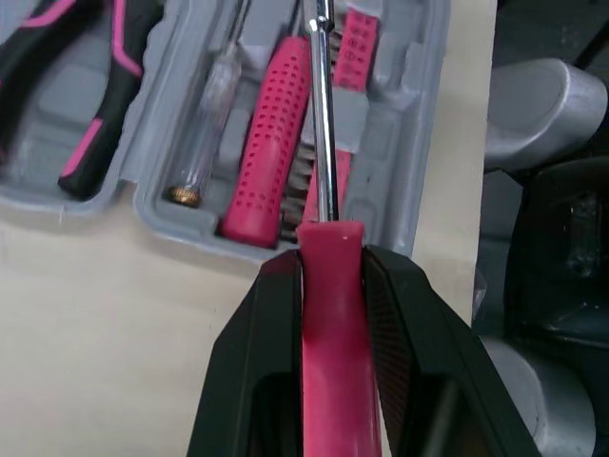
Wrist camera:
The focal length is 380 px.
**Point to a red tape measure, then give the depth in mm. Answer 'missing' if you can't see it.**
missing

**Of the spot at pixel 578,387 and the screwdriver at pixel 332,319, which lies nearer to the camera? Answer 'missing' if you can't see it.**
the screwdriver at pixel 332,319

